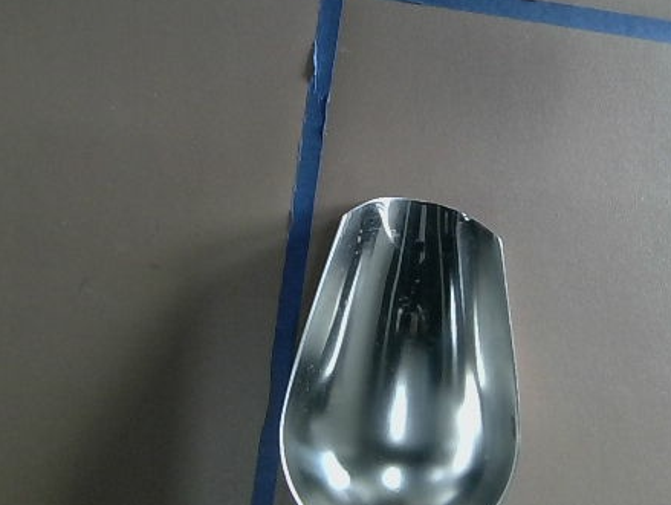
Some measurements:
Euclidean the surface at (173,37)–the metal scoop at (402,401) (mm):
187
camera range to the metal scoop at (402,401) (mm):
298
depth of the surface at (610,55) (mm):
319
